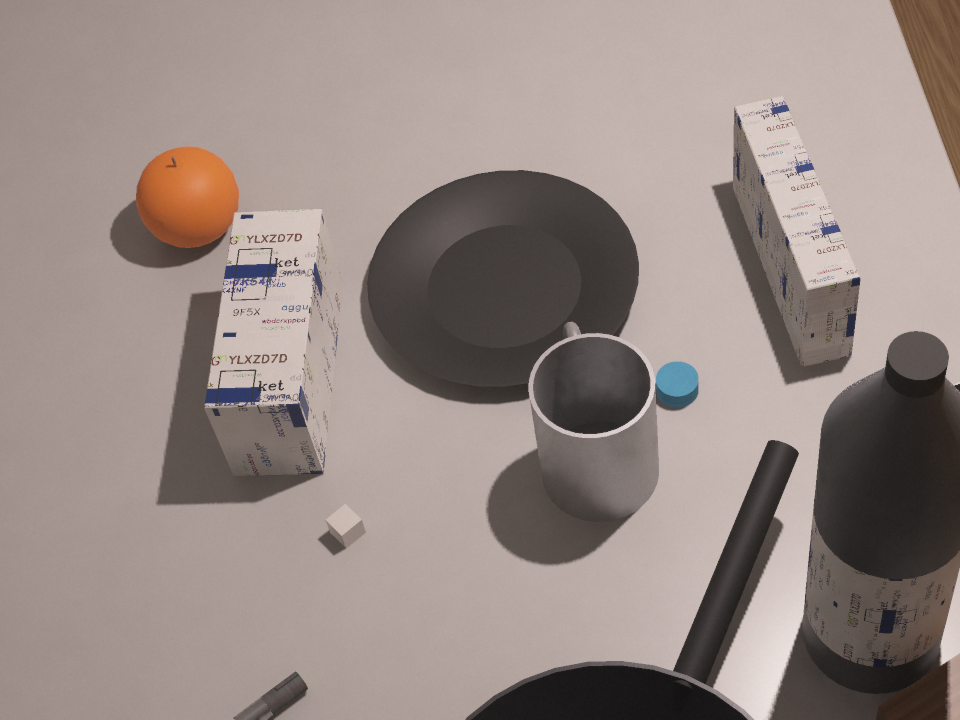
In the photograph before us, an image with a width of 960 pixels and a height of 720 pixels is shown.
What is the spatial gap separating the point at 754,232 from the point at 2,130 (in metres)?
0.644

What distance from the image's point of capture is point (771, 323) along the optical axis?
1262 mm

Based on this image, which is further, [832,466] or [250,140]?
[250,140]

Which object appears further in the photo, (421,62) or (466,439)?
(421,62)

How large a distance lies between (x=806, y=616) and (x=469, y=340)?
1.107 feet

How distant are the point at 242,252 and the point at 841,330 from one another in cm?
43.0

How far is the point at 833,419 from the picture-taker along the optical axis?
3.033 ft

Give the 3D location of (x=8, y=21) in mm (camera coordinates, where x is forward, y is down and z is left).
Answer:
(1543, -304, 423)

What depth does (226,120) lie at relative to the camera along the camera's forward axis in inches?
56.78

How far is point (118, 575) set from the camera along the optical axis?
3.939 ft

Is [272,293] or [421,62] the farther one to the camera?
[421,62]

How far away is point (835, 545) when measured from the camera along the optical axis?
38.14 inches

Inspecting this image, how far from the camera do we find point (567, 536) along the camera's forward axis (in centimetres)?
117.9

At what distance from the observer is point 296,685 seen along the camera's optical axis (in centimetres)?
112.3

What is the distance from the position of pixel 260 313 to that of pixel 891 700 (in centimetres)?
49.6

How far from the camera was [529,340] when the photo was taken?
127.3 cm

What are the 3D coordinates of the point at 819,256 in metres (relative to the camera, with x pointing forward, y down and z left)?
(1.176, -0.071, -0.232)
